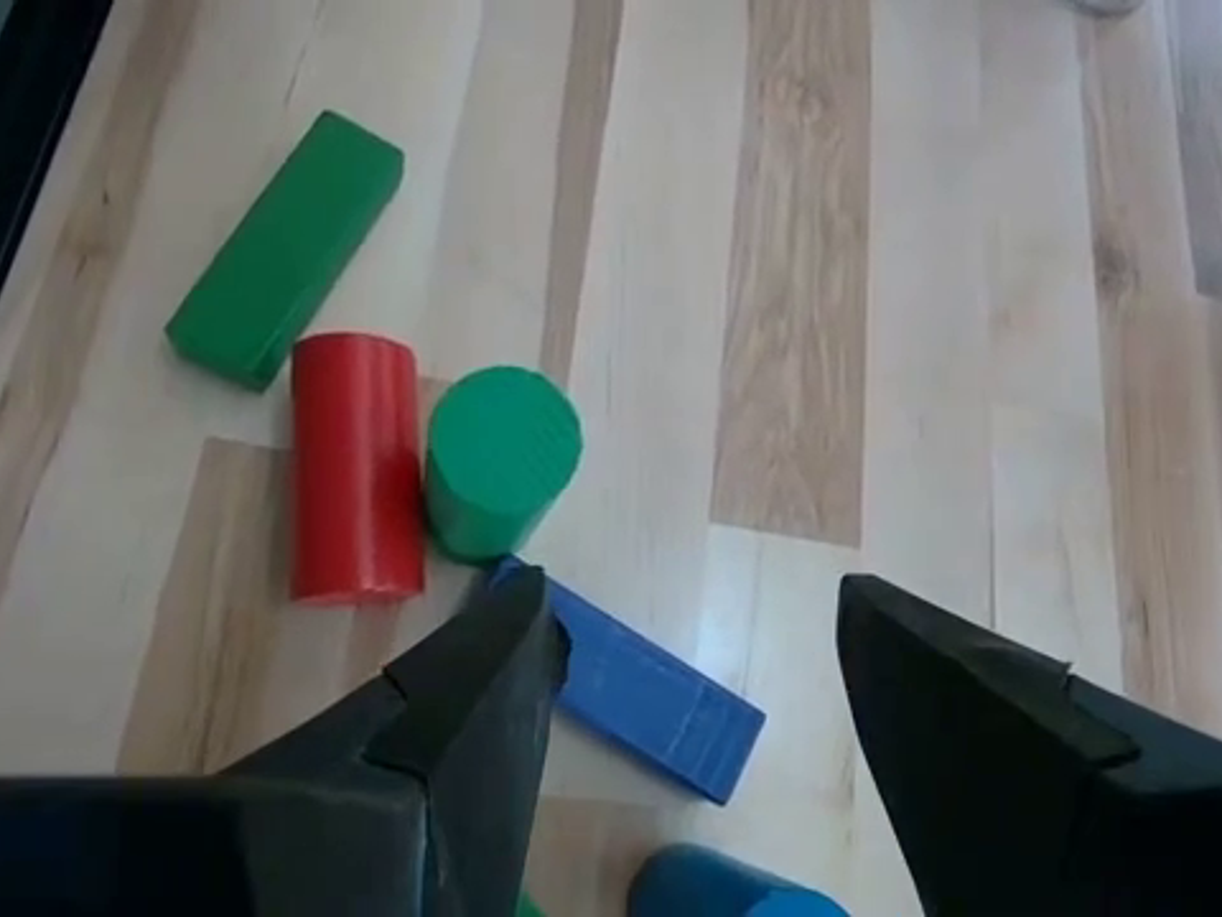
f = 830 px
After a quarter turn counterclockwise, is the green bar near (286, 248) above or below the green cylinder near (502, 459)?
below
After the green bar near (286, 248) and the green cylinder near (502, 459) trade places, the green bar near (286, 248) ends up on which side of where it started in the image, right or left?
right
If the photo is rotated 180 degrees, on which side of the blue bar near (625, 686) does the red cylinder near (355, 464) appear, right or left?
right
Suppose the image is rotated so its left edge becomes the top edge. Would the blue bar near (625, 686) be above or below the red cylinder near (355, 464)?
below
